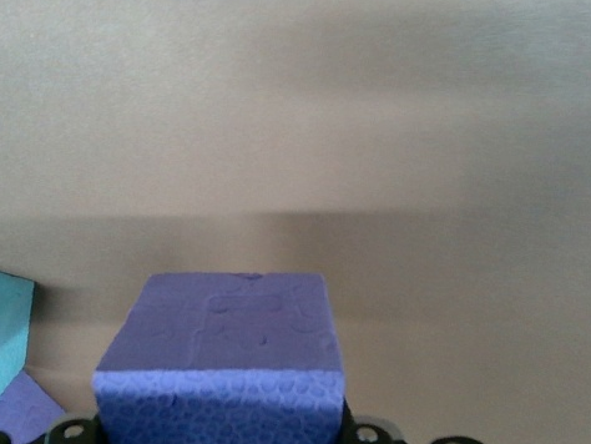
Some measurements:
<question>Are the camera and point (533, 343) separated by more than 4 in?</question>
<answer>Yes.</answer>
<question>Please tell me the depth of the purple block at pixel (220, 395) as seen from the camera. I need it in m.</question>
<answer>0.115</answer>
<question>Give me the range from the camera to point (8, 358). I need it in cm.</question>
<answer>24.7</answer>
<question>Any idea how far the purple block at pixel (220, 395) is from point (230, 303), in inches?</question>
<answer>1.5</answer>
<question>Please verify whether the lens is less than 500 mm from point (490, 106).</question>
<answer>Yes.</answer>
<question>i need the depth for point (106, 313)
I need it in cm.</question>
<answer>26.2</answer>
